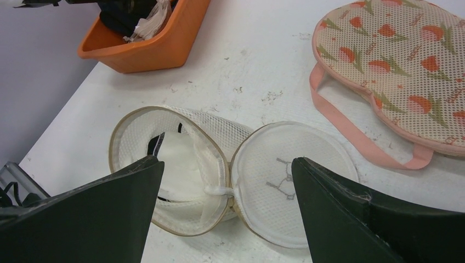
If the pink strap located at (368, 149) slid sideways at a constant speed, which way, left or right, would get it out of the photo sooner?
right
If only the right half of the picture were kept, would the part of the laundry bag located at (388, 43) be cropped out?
no
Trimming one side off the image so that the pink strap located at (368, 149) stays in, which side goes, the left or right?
left
